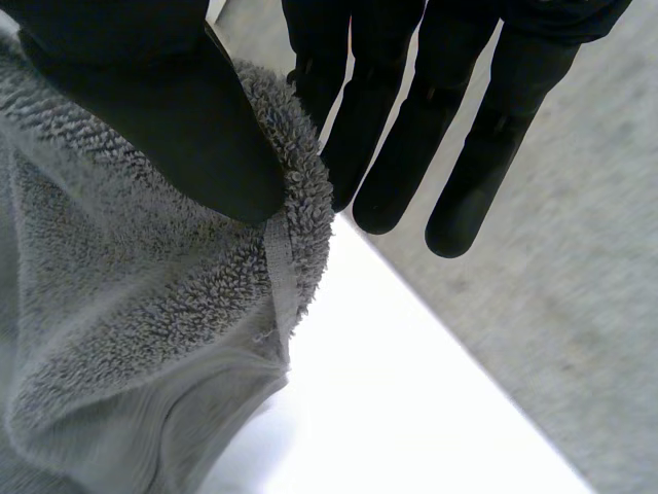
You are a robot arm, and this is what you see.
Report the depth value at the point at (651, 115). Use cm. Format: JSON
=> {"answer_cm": 54.7}
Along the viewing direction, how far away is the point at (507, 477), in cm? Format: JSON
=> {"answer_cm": 49.7}
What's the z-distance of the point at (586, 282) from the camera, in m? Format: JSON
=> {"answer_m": 0.603}
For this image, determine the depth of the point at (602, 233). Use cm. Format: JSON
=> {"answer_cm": 58.7}
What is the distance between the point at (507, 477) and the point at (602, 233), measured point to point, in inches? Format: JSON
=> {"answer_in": 14.4}
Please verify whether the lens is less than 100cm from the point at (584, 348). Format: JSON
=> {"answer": true}
